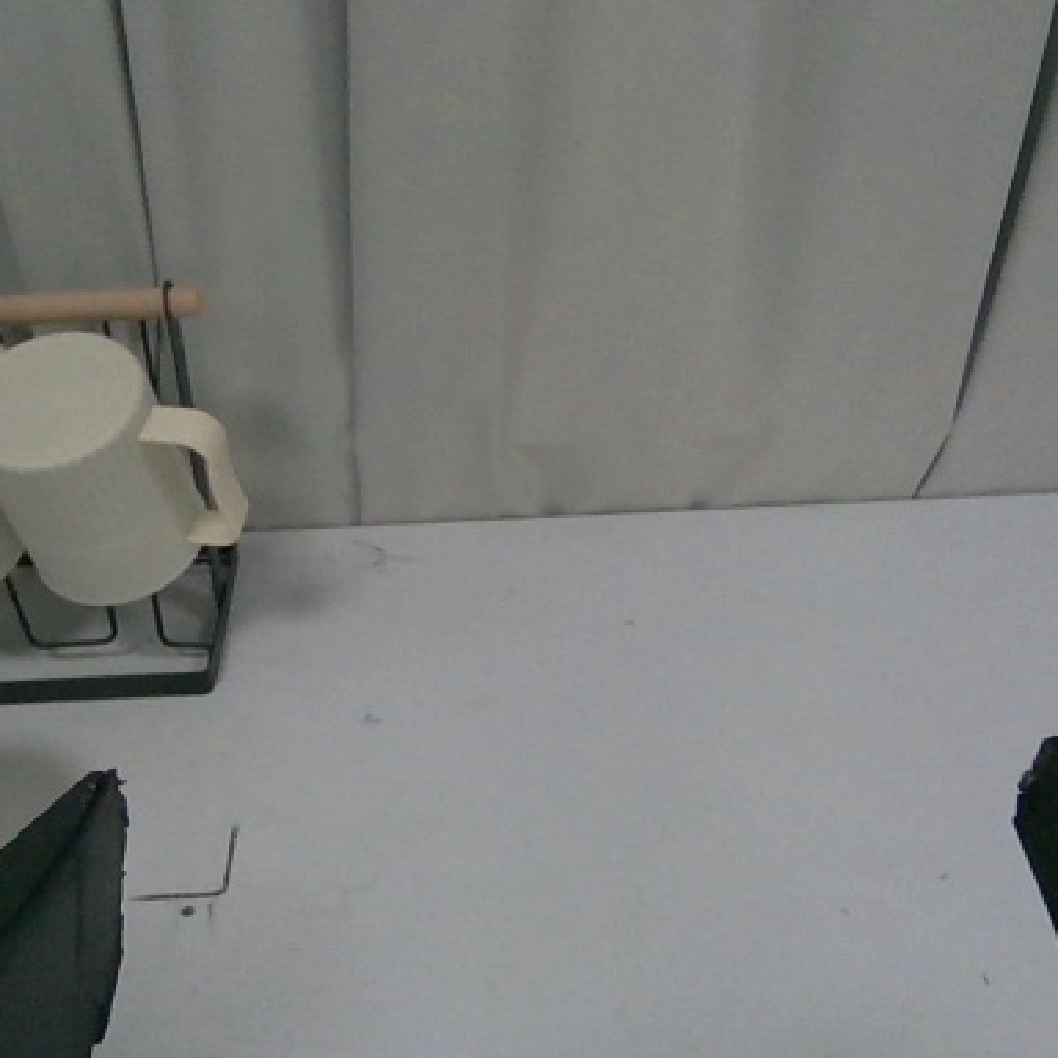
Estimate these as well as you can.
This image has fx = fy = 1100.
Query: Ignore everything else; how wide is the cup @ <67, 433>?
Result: roughly 3.3 inches
